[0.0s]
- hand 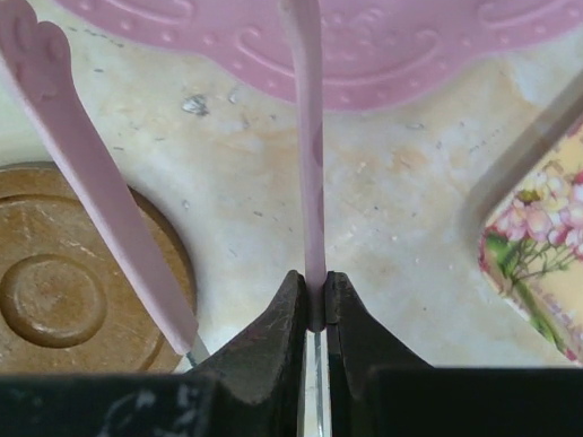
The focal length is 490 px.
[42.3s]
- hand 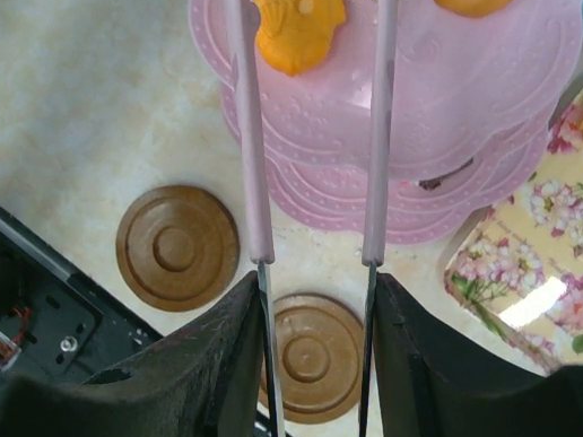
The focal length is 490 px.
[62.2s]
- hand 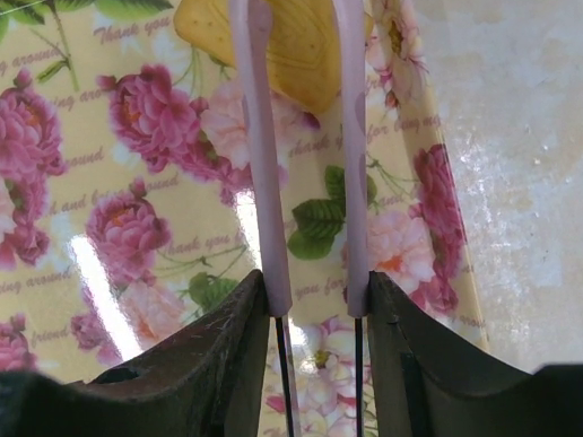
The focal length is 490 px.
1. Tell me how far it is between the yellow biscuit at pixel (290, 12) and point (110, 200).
It's about 3 inches.
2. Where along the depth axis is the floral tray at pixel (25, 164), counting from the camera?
Estimated at 7 inches.
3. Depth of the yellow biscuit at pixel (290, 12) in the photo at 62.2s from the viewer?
It's 6 inches away.
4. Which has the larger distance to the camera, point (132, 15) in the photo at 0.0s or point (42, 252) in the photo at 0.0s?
Point (42, 252) in the photo at 0.0s is further away.
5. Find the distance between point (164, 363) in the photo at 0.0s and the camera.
Its depth is about 8 inches.
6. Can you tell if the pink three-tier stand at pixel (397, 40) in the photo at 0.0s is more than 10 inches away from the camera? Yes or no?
No.
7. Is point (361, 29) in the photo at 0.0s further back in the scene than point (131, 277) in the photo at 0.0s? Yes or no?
Yes.
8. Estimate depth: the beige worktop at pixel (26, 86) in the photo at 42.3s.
The beige worktop at pixel (26, 86) in the photo at 42.3s sits about 18 inches away.
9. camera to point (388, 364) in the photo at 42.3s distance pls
Depth: 4 inches.
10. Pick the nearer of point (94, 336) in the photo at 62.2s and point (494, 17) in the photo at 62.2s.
The closer one is point (494, 17) in the photo at 62.2s.
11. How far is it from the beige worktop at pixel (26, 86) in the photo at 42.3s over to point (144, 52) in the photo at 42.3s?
Best guess: 5 inches.
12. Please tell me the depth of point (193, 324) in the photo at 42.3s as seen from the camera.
That's 4 inches.
